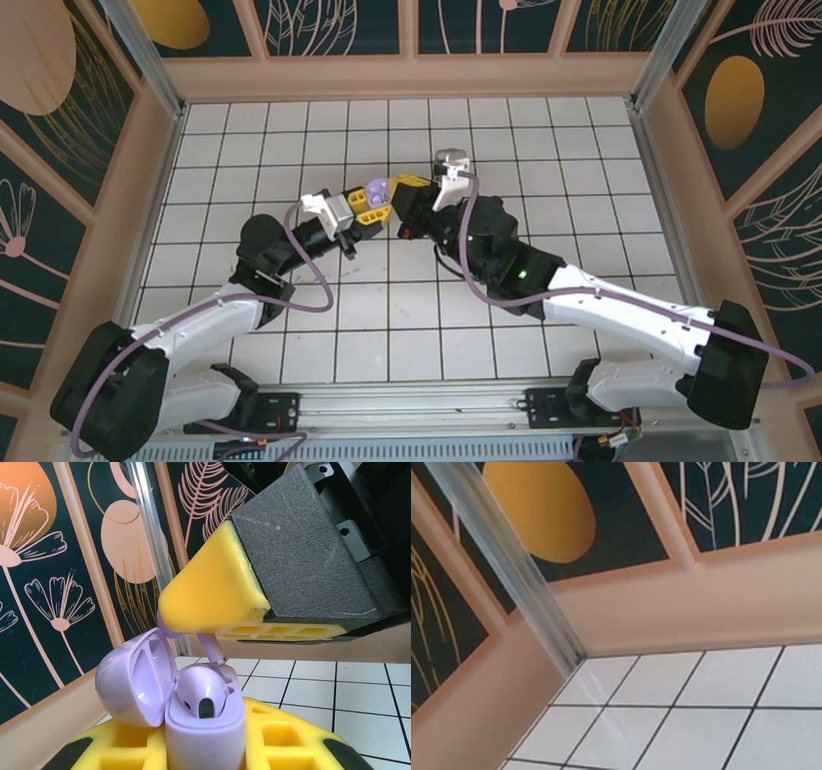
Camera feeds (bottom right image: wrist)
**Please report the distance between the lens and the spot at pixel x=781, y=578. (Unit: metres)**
0.67 m

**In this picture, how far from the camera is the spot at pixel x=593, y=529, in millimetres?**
763 mm

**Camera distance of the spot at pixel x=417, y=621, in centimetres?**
74 cm

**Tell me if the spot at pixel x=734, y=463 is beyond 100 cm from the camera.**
Nope

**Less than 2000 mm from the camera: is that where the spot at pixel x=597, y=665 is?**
Yep

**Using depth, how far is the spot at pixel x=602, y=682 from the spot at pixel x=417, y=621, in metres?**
0.26 m

